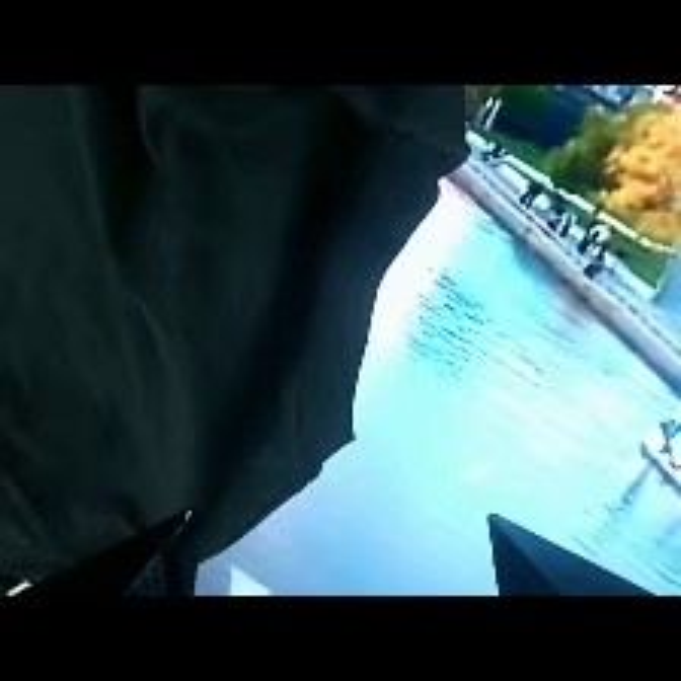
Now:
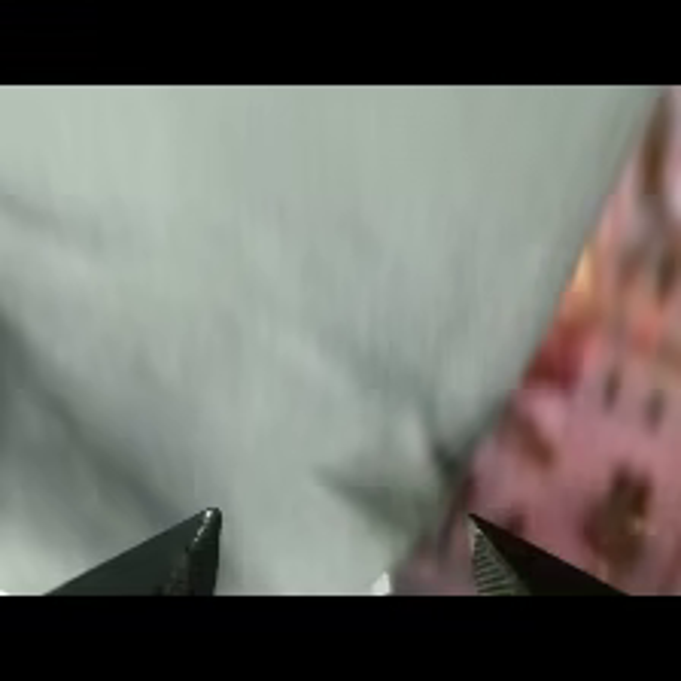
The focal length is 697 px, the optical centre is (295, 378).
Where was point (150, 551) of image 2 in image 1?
on the gripper
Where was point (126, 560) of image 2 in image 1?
on the gripper
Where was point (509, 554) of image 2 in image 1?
on the gripper
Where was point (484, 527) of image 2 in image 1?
on the gripper
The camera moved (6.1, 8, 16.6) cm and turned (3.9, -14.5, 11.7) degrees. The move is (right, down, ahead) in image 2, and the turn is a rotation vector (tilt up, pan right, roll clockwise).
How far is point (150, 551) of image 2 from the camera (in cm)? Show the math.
Same point in image 1: it moves with the camera, so can't triangulate
Estimated depth: about 15.7 cm
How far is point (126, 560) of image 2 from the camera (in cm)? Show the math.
Same point in image 1: it moves with the camera, so can't triangulate
Estimated depth: about 15.1 cm
